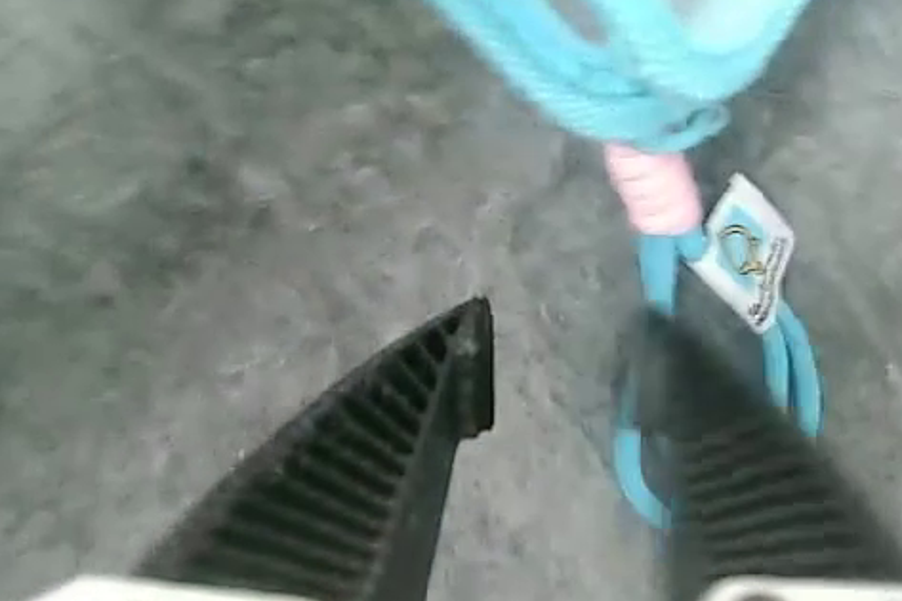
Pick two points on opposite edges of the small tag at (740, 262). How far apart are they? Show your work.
Actual size ≈ 2.5 cm
Opposite edges: (714, 290), (782, 219)
Apparent size = √((782 - 714)² + (290 - 219)²) = 98 px
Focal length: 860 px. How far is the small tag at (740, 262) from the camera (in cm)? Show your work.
Distance = focal length · actual size / apparent size = 860 · 2.5 / 98 = 21.9 cm
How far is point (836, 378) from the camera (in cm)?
21.7
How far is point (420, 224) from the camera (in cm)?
20.1
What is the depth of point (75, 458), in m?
0.19
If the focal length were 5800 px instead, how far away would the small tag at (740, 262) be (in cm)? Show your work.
Distance = focal length · actual size / apparent size = 5800 · 2.5 / 98 = 148.0 cm
